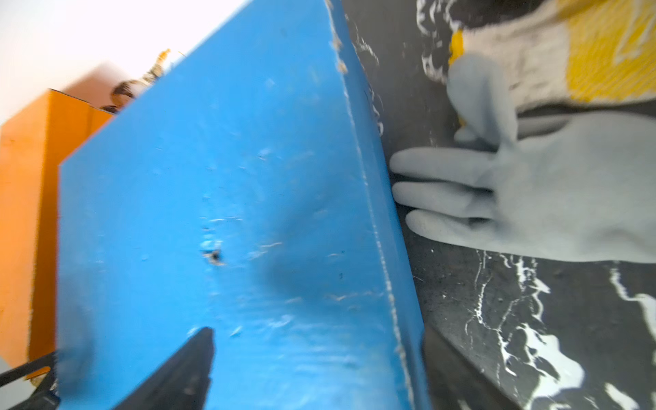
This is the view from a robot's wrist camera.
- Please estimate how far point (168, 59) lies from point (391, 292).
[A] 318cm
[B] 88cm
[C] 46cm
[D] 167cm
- [C]
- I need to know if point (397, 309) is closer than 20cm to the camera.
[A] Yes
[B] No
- [A]
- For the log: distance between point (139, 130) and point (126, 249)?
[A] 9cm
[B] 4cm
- [A]
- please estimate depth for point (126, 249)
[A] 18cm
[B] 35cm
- [A]
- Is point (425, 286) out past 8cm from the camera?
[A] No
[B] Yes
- [B]
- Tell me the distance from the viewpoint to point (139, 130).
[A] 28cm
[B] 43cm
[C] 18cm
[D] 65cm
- [C]
